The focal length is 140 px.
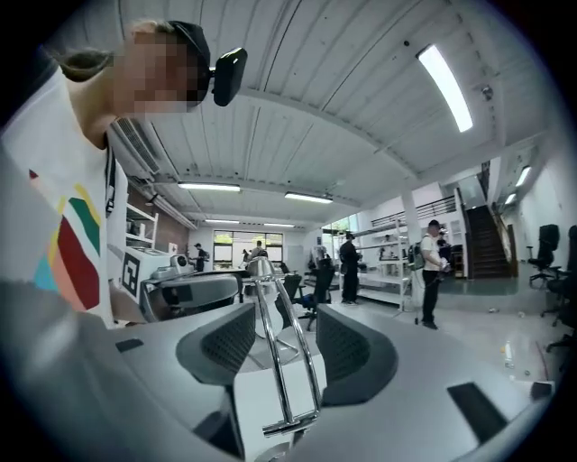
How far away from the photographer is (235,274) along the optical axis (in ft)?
0.504

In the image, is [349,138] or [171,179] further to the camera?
[171,179]

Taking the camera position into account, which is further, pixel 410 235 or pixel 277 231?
pixel 277 231

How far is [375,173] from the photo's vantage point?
2.751 metres

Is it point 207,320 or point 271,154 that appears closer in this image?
point 207,320

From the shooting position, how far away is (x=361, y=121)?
62.47 inches

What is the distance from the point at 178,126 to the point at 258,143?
1431mm

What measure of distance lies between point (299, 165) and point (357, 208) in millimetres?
2684

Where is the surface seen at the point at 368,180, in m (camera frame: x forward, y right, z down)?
(3.060, 2.173, -1.433)

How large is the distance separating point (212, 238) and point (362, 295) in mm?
5471

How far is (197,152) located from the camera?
2227mm

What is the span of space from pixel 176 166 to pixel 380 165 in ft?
15.252

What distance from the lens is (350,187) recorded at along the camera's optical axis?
3457 mm

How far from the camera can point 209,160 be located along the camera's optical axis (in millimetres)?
2479

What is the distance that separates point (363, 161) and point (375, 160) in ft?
0.832

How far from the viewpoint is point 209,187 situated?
274.2 centimetres

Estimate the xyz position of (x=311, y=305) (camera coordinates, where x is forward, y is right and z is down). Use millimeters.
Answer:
(2335, 500, 1279)

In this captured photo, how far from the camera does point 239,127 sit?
5.928 ft

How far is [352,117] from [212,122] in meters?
2.185

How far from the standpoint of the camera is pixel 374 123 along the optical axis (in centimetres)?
155.9

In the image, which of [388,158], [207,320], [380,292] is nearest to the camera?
[207,320]

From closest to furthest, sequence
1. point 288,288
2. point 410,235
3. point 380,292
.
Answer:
1. point 288,288
2. point 410,235
3. point 380,292

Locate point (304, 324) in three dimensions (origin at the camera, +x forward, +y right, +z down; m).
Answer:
(2.303, 0.376, 1.668)
